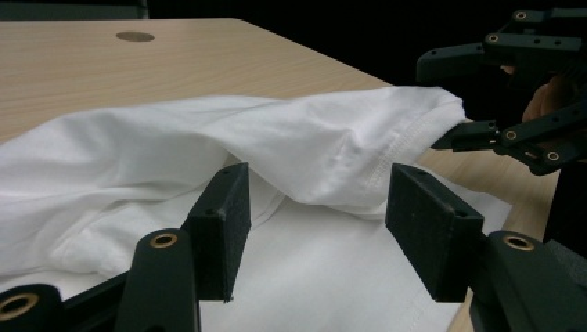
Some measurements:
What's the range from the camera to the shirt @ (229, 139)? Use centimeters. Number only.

16.2

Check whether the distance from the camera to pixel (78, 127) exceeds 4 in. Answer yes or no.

yes

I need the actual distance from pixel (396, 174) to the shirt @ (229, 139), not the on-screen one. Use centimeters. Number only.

9.6

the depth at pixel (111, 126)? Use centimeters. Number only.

17.0

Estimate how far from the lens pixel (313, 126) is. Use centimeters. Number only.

17.1

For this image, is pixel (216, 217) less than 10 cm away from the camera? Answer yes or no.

yes

